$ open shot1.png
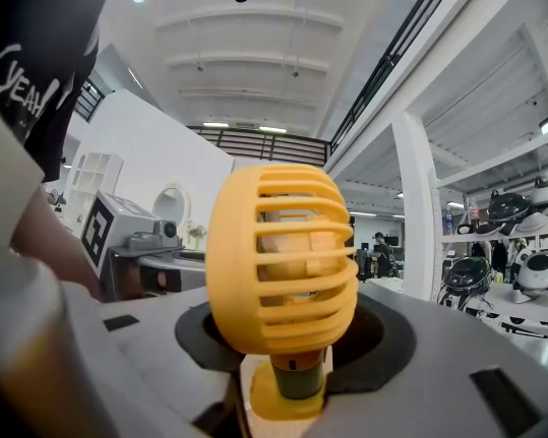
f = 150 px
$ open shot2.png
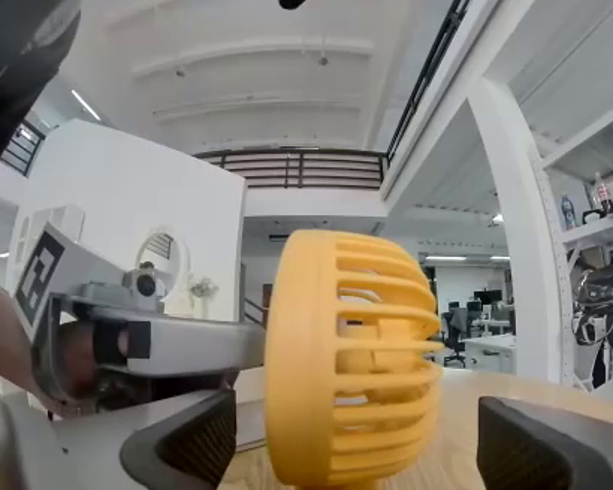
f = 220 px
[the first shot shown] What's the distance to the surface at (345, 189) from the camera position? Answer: From where the picture was taken, the surface at (345, 189) is about 3.63 m away.
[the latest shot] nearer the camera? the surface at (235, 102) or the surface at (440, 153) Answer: Of the surface at (235, 102) and the surface at (440, 153), the lower depth value goes to the surface at (440, 153).
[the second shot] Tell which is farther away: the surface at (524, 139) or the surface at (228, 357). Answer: Between the surface at (524, 139) and the surface at (228, 357), the one lying at greater depth is the surface at (524, 139).
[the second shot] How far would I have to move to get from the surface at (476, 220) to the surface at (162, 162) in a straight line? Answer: As the crow flies, the surface at (476, 220) to the surface at (162, 162) is 4.75 m.
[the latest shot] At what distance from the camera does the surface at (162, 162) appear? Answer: As far as I can tell, the surface at (162, 162) is 2.24 m from the camera.
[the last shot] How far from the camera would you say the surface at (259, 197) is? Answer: The camera sees the surface at (259, 197) at a depth of 3.82 m.
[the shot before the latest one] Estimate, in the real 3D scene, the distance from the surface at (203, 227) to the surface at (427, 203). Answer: The segment joining the surface at (203, 227) and the surface at (427, 203) has a length of 2.24 m.
